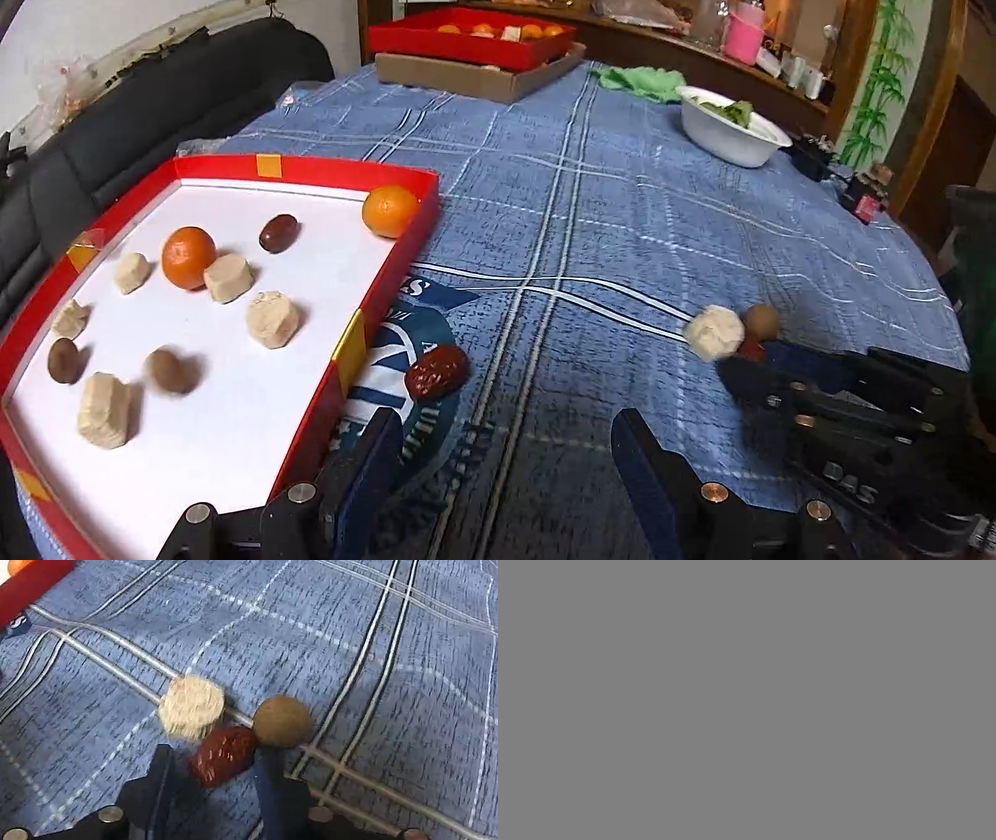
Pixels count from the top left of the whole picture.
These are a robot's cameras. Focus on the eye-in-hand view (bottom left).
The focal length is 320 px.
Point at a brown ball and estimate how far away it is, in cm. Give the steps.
Position in the image: (281, 720)
Endpoints: (253, 721), (314, 721)
Apparent size = 314 − 253 = 61 px
True size ≈ 2.5 cm
Depth = focal length × true size ÷ apparent size = 320 × 2.5 ÷ 61 = 13.1 cm
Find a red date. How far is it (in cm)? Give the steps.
Position in the image: (223, 753)
Endpoints: (195, 777), (253, 731)
Apparent size = √((253 − 195)² + (777 − 731)²) = 74 px
True size ≈ 2.9 cm
Depth = focal length × true size ÷ apparent size = 320 × 2.9 ÷ 74 = 12.5 cm
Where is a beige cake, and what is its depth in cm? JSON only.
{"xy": [191, 712], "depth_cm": 12.8}
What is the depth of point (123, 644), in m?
0.171
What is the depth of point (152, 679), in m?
0.156
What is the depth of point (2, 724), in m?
0.147
